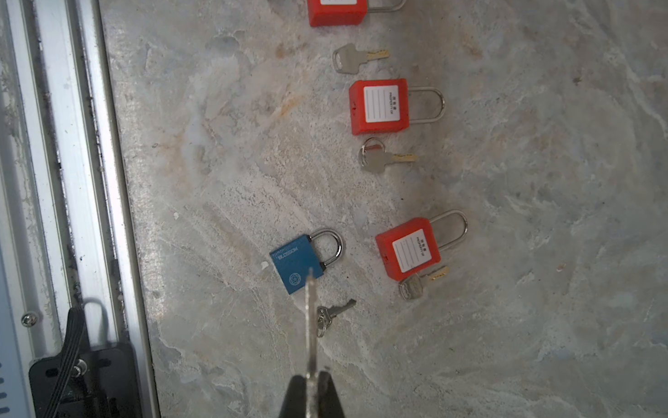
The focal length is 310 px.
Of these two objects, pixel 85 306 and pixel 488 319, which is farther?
pixel 488 319

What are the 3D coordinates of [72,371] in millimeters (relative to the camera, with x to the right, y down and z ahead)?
(-199, 115, 210)

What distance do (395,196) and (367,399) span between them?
0.180 m

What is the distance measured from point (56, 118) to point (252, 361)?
241 millimetres

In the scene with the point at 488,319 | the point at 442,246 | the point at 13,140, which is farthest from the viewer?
the point at 488,319

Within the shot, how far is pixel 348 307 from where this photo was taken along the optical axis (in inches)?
11.16

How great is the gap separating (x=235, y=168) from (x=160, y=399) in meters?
0.191

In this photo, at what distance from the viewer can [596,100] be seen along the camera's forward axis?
35.0 cm

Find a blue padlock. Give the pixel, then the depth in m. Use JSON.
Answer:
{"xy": [300, 263], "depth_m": 0.257}

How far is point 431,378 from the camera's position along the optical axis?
12.19 inches

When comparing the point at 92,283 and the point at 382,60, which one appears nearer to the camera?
the point at 92,283

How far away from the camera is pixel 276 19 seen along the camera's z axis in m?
0.260

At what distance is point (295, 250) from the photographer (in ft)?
0.839

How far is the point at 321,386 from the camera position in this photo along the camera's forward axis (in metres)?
0.083

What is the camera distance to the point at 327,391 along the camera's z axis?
81mm

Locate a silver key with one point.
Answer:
[310,321]

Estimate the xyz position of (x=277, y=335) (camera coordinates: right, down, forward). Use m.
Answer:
(-0.052, 0.105, 0.267)

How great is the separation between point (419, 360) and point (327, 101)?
0.801ft

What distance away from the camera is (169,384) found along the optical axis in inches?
9.51
